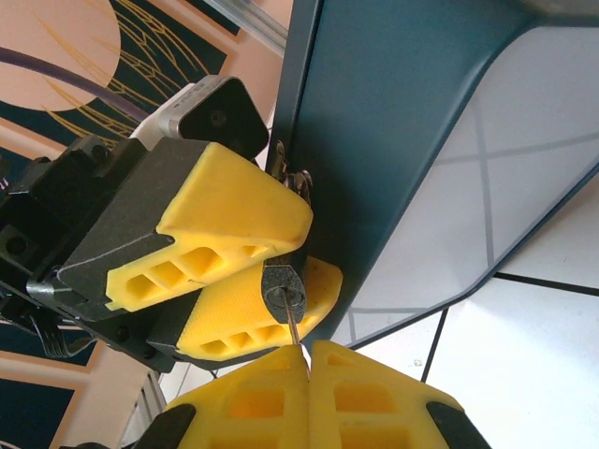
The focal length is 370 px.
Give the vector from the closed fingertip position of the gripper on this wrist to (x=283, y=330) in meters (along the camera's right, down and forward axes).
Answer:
(-0.008, 0.003, 0.042)

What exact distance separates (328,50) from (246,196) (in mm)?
50

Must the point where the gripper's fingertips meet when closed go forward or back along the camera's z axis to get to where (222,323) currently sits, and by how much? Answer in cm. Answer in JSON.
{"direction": "forward", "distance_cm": 3.9}

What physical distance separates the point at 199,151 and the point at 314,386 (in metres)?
0.075

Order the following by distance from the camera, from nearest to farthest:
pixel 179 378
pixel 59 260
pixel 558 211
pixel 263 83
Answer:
1. pixel 59 260
2. pixel 558 211
3. pixel 179 378
4. pixel 263 83

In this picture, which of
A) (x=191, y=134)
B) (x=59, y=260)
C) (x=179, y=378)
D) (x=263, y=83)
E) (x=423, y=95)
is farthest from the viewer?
(x=263, y=83)

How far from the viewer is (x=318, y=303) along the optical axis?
12.6cm

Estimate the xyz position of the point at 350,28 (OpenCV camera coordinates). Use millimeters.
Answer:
(14, -55, 100)

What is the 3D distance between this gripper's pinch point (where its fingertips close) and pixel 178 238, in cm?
4.6

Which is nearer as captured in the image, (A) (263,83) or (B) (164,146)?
(B) (164,146)

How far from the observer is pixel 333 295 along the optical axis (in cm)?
12.8

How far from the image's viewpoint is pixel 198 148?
11.2 centimetres

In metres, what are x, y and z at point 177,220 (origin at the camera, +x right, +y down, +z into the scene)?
(-0.031, -0.002, 0.094)

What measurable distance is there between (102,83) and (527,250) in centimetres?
69.6

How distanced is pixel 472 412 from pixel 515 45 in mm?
202

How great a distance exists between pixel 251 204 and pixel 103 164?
7.5cm

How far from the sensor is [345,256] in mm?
129

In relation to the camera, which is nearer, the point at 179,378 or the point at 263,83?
the point at 179,378

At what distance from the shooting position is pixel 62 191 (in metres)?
0.125

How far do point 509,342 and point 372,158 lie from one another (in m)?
0.164

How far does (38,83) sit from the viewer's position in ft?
1.969

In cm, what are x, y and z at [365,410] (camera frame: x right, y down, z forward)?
(1.3, 3.5, 7.1)

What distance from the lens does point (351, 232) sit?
0.403ft

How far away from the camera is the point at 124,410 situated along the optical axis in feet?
2.275

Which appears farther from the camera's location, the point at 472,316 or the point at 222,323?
the point at 472,316

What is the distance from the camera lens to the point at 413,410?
6.0 cm

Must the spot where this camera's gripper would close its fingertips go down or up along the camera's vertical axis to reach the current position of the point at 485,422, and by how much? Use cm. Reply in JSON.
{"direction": "down", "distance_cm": 7.2}
